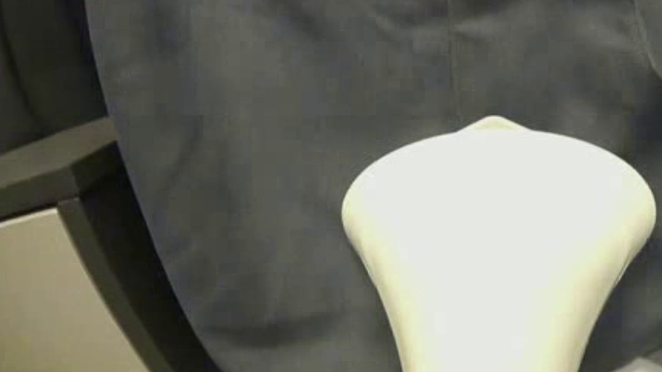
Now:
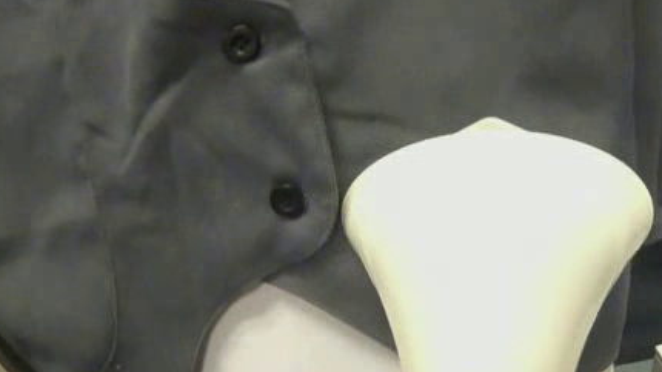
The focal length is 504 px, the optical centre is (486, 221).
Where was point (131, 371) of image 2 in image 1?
out of view
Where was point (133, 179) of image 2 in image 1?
hidden
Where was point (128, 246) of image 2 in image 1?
hidden
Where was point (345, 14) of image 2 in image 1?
out of view
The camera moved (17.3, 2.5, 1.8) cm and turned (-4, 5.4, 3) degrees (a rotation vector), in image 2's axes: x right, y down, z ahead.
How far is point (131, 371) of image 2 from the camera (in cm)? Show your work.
In image 1: out of view, so can't triangulate
Depth ≈ 21.7 cm
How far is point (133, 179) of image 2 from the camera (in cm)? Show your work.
In image 1: hidden, so can't triangulate
Depth ≈ 18.8 cm
